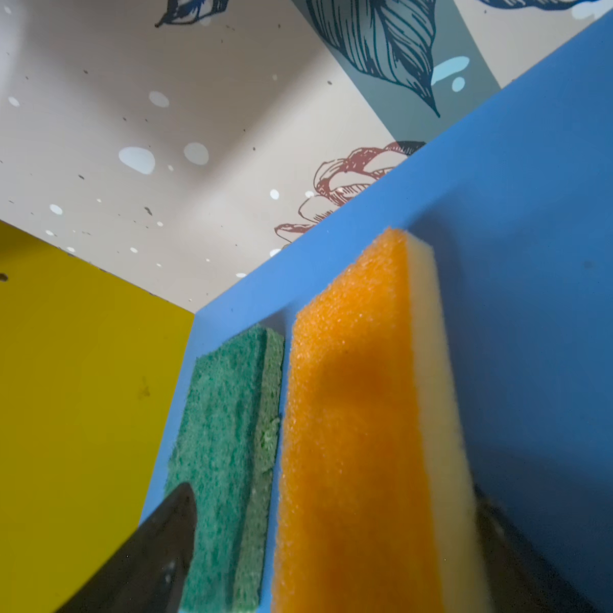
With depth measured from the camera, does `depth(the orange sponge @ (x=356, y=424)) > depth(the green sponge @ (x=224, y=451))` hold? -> no
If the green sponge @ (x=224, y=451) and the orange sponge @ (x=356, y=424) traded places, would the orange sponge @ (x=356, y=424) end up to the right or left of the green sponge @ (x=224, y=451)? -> left
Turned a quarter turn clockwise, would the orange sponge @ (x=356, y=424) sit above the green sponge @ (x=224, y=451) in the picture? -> no
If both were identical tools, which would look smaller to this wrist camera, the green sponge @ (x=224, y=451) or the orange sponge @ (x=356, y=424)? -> the green sponge
